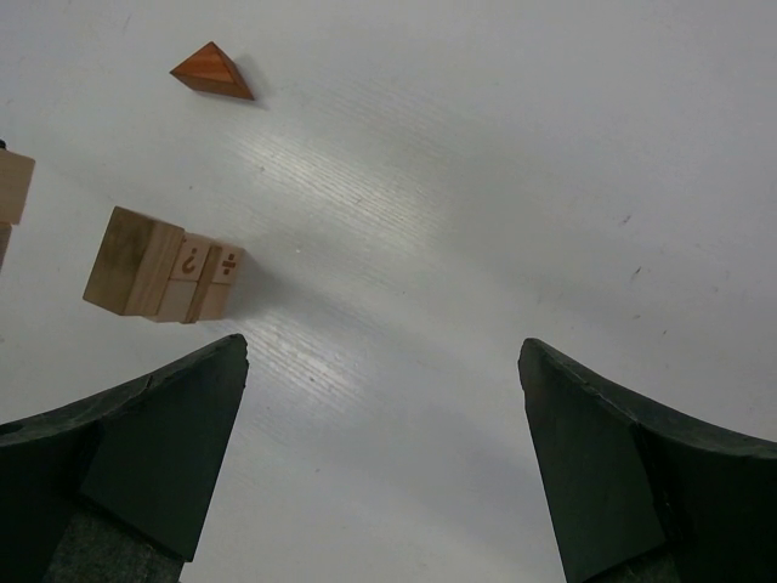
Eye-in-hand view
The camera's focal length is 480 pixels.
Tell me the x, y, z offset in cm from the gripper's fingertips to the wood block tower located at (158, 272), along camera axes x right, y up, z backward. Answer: -14.1, 2.8, -14.0
